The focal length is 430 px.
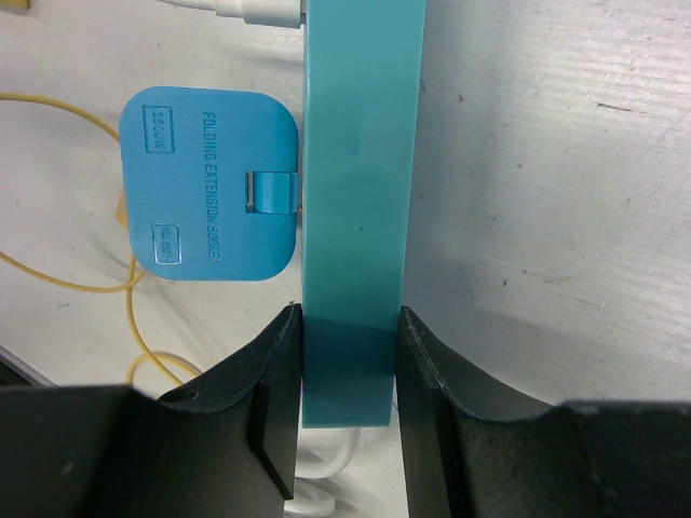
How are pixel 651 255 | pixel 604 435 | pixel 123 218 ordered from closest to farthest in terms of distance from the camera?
pixel 604 435 → pixel 651 255 → pixel 123 218

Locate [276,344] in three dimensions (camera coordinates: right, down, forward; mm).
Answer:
(-19, 19, 105)

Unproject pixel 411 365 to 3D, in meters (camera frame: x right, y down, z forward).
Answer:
(0.013, 0.023, 0.098)

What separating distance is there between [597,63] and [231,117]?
0.370 ft

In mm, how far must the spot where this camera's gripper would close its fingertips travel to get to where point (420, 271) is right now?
38

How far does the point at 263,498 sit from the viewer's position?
0.080m

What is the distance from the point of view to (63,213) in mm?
278

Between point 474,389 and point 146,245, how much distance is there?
0.118 m

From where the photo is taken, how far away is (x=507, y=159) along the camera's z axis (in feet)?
0.474

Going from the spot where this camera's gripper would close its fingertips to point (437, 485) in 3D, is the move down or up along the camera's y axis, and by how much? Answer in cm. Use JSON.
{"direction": "down", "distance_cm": 1.9}

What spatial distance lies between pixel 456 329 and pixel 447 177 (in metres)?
0.060

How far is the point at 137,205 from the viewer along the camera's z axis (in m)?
0.139

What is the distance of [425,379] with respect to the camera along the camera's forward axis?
0.274 feet

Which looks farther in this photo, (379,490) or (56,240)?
(56,240)

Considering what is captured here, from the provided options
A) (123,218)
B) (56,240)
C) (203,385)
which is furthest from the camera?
(56,240)

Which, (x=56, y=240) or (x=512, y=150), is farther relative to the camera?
(x=56, y=240)

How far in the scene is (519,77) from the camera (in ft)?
0.449

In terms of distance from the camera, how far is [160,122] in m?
0.131

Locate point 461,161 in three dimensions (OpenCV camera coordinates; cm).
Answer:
(3.8, -3.7, 15.2)

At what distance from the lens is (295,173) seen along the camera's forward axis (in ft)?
0.465

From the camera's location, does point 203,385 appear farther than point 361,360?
No

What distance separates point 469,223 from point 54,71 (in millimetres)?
256

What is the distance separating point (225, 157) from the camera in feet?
0.446

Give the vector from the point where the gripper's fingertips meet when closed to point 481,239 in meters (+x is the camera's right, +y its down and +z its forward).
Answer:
(0.048, -0.028, 0.006)

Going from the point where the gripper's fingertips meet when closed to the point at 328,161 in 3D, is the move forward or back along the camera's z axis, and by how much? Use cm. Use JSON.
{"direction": "back", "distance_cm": 3.2}

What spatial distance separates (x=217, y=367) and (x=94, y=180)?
21.9cm

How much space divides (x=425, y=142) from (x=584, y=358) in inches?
3.77
